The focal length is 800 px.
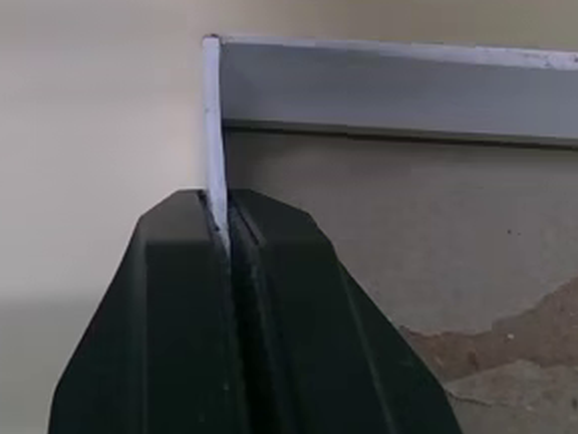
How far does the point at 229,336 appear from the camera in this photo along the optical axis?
6.8cm

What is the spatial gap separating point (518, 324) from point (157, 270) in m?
0.058

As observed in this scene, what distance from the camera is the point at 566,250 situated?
4.71 inches

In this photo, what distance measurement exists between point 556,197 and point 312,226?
0.053 metres

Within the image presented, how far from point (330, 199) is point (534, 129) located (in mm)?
33

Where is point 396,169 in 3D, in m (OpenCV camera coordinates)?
(0.015, -0.007, 0.119)

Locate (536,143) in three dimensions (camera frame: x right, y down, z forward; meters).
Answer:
(0.036, -0.011, 0.125)

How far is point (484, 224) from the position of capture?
11.8 cm

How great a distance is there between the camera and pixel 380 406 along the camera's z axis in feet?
0.214

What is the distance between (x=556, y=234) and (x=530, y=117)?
0.017 m

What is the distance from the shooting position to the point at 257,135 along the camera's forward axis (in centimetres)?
11.7

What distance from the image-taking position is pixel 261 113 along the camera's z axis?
11.5 cm

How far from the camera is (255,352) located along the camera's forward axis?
0.069 metres

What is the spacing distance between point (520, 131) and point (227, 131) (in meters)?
0.043

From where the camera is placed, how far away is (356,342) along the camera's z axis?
0.070m

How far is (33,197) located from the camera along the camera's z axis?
0.112m

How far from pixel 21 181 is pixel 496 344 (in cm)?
6.9

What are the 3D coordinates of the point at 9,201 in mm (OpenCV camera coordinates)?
(-41, -2, 111)
